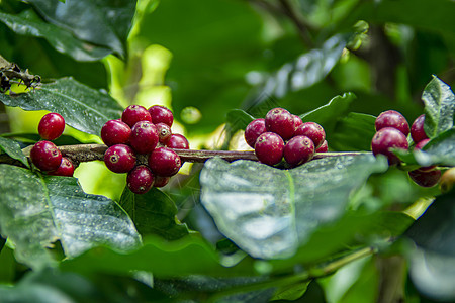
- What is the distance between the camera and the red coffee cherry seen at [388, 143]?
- 28.9 cm, roughly.
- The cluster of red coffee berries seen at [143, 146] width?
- roughly 3.7 cm
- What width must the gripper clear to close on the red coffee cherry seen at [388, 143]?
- I'd say 1.5 cm.
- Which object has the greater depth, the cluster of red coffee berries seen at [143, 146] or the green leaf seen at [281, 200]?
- The cluster of red coffee berries is deeper.
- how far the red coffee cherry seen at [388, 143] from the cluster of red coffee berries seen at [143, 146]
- Looks like 10.8 cm.
